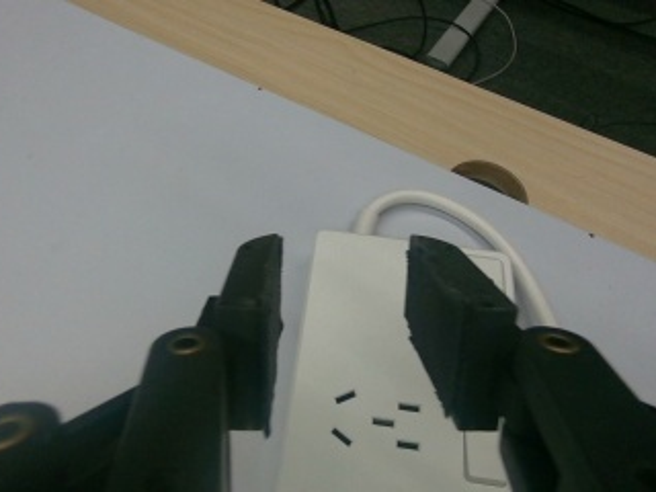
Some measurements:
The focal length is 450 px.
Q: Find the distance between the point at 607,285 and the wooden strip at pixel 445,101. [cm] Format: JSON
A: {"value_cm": 15.6}
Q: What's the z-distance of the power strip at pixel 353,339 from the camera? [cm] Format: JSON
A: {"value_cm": 17.4}
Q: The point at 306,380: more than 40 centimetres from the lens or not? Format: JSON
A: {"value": false}
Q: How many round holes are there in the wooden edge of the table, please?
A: Just one.
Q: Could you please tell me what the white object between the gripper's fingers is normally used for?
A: It is normally used to supply electricity to devices that are plugged into it.
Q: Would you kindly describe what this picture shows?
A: A dark two-fingered gripper is positioned over a white power strip with a white cord, on a pale tabletop with a light wooden edge, with some cables visible on the dark floor beyond.
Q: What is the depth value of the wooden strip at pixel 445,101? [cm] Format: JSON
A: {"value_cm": 30.7}
